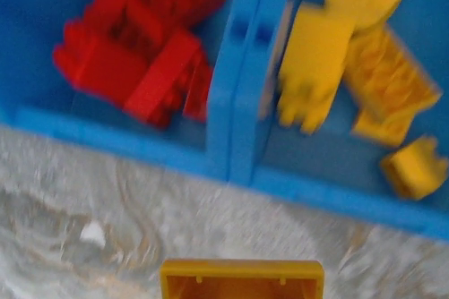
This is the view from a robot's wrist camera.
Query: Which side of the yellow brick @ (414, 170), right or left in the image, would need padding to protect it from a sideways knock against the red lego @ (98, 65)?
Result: Left
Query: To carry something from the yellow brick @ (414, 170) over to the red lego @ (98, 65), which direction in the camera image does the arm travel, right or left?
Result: Left
